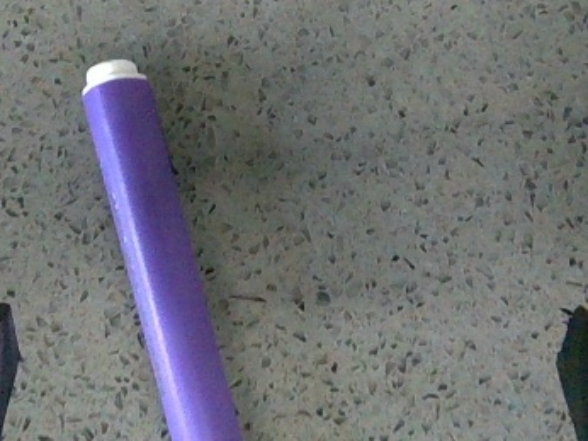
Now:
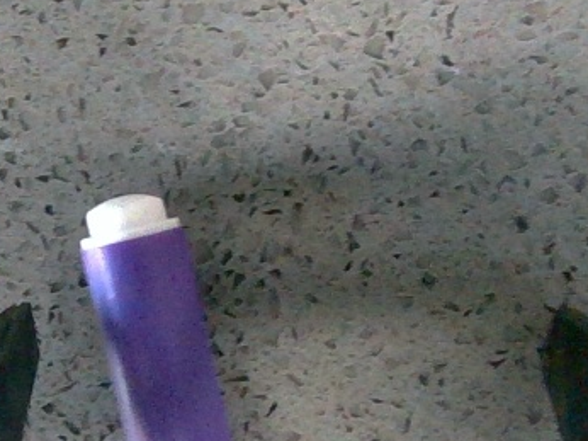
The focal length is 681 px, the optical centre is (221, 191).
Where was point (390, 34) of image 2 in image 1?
out of view
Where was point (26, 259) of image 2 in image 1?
[42, 115]
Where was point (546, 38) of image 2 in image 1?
out of view
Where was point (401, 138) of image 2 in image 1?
[291, 28]
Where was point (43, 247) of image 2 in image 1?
[53, 106]
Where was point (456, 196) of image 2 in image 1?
[328, 64]
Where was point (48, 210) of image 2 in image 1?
[57, 81]
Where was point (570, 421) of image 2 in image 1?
on the gripper
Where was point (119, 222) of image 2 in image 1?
[109, 70]
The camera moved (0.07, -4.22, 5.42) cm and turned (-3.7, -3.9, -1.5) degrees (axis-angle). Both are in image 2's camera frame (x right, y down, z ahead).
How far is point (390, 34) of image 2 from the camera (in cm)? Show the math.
Match in image 1: out of view, so can't triangulate
Depth by eye ≈ 11.2 cm
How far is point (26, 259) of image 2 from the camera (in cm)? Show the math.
Match in image 1: (42, 115)
Lens distortion: small
Corrected for the turn = (42, 115) rotated by (3.7, 3.9, 1.5) degrees = (92, 68)
Shift in y = 68 - 259 = -191 px
Pixels from centre = 68 - 191 = -123 px
Depth = (focal length * move down - pixels from centre * move ahead) / shift = (681 * (-4.22) - (-123) * 5.42) / (-191) = (-2873.82 - (-666.66)) / (-191) = -2207.16 / (-191) = 11.6 cm
